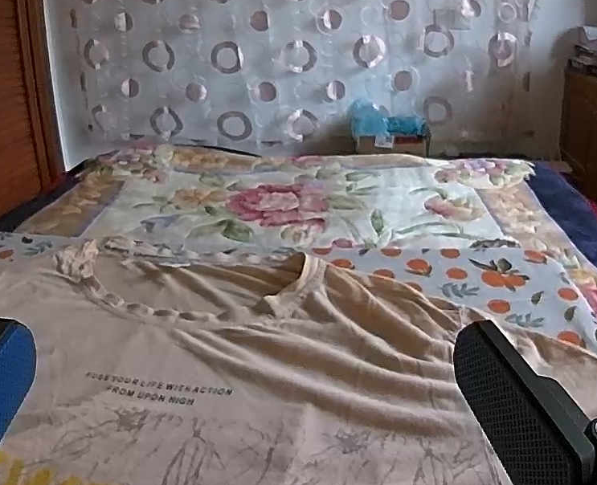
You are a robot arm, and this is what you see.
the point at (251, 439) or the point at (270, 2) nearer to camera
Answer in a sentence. Between the point at (251, 439) and the point at (270, 2), the one more in the foreground is the point at (251, 439).
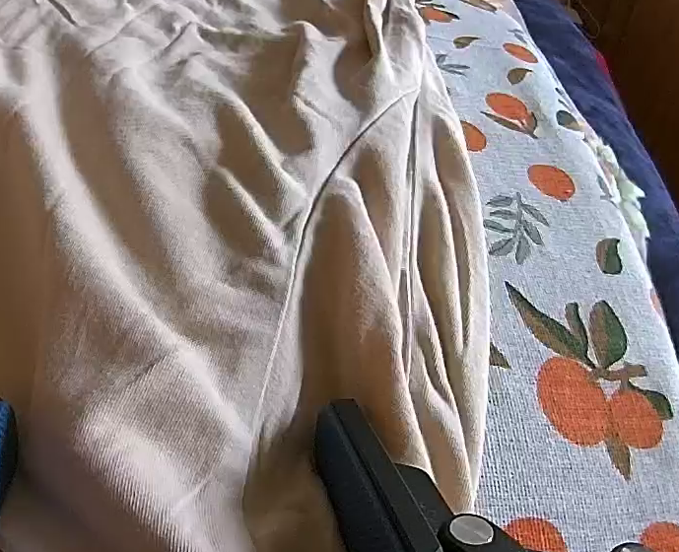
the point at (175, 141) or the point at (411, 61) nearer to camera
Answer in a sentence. Between the point at (175, 141) and the point at (411, 61), the one more in the foreground is the point at (175, 141).
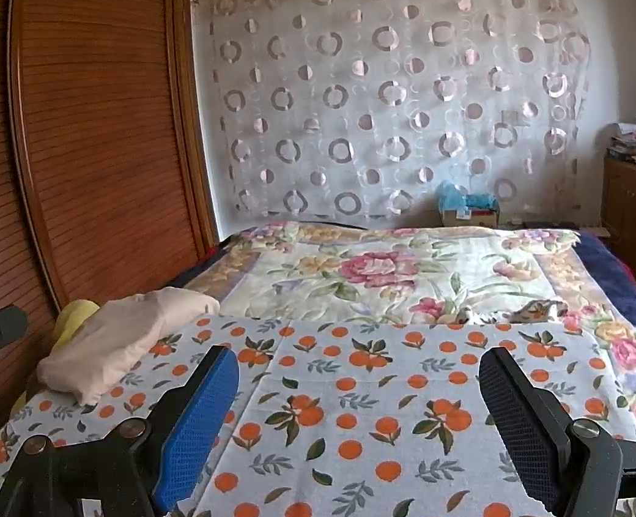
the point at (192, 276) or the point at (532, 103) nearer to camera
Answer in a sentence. Between the point at (192, 276) and the point at (532, 103), the one more in the foreground is the point at (192, 276).
